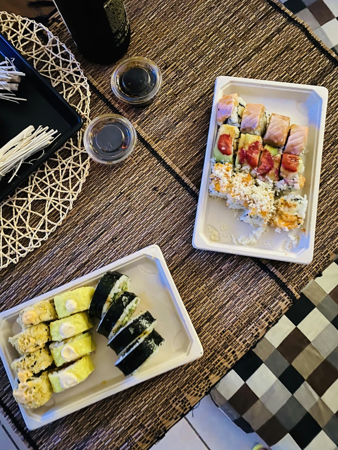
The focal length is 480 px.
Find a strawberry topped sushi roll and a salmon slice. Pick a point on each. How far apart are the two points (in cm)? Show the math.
Strawberry topped sushi roll: pixel (248, 153), depth ≈ 56.4 cm
Salmon slice: pixel (277, 130), depth ≈ 56.6 cm
Difference across the image ≈ 4.4 cm
Depth difference = 56.6 - 56.4 = 0.2 cm
Total distance = √(difference across the image² + depth difference²) = √(4.4² + 0.2²) = 4.4 cm
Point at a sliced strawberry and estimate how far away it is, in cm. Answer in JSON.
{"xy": [254, 154], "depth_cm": 56.3}
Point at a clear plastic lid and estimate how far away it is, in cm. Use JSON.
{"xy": [110, 138], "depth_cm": 59.7}
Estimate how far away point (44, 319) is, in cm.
53.8
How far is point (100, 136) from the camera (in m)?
0.597
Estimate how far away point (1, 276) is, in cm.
58.2
